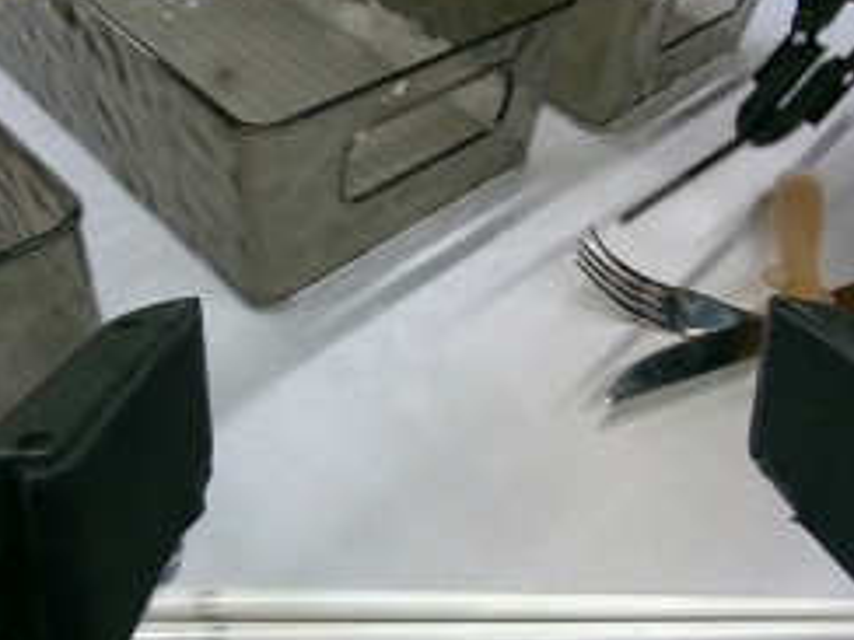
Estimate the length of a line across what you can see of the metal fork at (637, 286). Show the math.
Actual size: about 5.9 cm
Endpoints: (577, 254), (716, 328)
Size in pixels = sqrt((716 - 577)^2 + (328 - 254)^2) = 157 px
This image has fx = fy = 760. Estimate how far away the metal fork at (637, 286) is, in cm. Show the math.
Depth = focal length * actual size / size in pixels = 760 * 5.9 / 157 = 28.6 cm
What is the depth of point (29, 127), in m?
0.317
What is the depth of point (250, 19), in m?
0.394
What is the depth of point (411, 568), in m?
0.207
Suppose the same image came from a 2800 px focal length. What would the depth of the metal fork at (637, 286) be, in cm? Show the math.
Depth = focal length * actual size / size in pixels = 2800 * 5.9 / 157 = 105.2 cm
